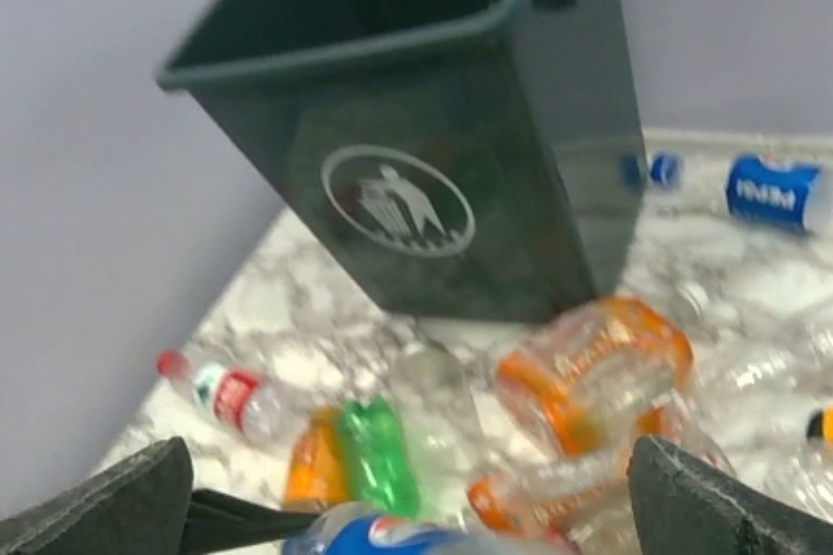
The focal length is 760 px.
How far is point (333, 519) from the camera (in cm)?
34.6
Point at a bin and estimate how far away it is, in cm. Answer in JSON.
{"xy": [415, 54], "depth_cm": 46.3}
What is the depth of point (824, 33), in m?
0.66
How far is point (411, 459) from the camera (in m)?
0.70
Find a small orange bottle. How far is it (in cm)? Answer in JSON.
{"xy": [317, 486], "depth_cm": 65.8}
